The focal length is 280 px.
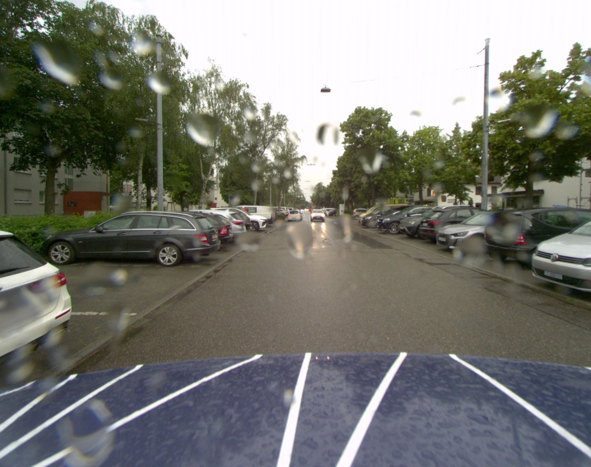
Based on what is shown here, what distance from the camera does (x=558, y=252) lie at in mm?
5287

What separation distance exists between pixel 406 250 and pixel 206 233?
7.70 m

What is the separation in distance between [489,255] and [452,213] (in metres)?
4.54

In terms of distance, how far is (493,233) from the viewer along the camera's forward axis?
302 inches

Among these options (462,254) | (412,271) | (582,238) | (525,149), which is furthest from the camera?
(525,149)

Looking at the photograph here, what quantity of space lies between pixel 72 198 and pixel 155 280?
3243cm

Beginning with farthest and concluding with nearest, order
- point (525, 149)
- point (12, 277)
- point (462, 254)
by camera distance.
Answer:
point (525, 149) → point (462, 254) → point (12, 277)

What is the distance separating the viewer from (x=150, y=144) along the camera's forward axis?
19547mm

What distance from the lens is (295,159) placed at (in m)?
45.3

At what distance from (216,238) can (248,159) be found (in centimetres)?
2803

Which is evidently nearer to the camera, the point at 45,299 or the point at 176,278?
the point at 45,299

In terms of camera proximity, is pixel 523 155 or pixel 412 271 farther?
pixel 523 155

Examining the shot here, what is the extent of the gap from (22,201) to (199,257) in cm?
2781

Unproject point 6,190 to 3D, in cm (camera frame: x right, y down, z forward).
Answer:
(-2311, -354, 2349)

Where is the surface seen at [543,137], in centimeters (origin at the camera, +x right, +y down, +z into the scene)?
(1374, -528, 1456)

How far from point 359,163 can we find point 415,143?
7.91 m

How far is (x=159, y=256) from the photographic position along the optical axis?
767 centimetres

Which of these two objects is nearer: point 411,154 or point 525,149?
point 525,149

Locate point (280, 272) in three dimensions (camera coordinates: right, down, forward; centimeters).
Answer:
(-39, 102, 766)

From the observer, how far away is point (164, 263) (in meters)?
7.64

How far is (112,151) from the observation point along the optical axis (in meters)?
21.1

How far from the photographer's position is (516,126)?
15299 millimetres

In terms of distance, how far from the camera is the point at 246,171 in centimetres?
3375
